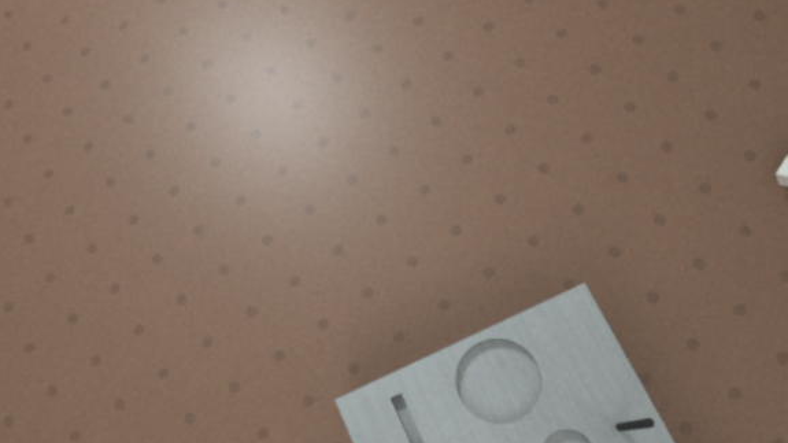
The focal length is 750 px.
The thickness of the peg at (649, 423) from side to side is 4 millimetres.
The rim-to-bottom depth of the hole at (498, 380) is 6 millimetres.
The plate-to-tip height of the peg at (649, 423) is 69 millimetres.
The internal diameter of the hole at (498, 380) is 46 millimetres.
